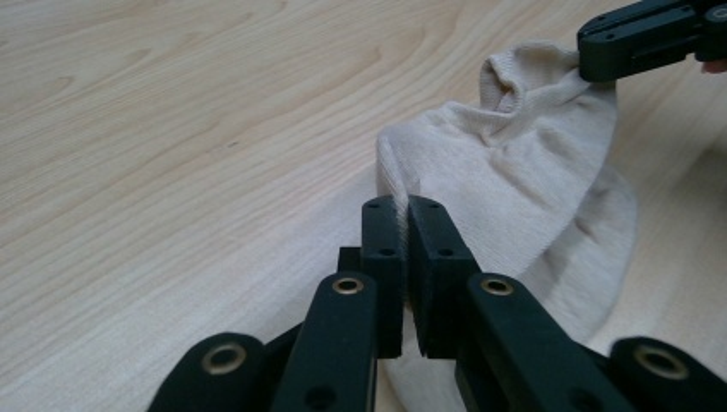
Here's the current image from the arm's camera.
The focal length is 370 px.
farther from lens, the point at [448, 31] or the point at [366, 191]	the point at [448, 31]
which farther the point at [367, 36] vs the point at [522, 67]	the point at [367, 36]
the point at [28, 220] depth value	175 millimeters
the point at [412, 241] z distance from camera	94 millimeters
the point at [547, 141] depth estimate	168 millimeters
